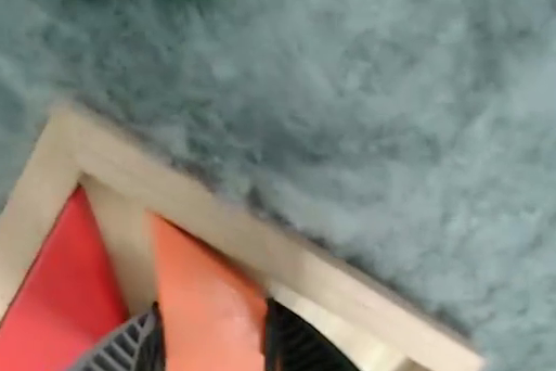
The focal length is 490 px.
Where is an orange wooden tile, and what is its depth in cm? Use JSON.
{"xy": [212, 363], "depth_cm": 12.0}
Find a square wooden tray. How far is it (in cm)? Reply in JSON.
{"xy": [212, 210], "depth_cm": 10.4}
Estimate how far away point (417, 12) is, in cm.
9.2
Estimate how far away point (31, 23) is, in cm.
8.8
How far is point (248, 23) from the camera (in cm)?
9.0
